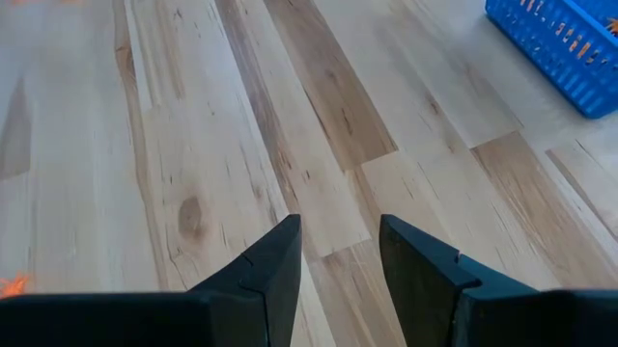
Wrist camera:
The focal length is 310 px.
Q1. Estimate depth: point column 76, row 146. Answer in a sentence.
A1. The camera is 252 mm from point column 76, row 146.

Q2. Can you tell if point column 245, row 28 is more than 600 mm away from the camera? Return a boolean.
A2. False

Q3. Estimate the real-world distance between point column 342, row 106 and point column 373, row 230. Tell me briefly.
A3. About 99 mm.

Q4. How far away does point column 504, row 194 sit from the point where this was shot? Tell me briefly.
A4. Roughly 202 mm from the viewpoint.

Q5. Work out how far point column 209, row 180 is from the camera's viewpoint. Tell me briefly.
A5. Somewhere near 228 mm.

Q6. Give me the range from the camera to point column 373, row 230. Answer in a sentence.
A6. I'd say 201 mm.

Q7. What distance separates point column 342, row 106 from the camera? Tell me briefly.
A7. Looks like 242 mm.

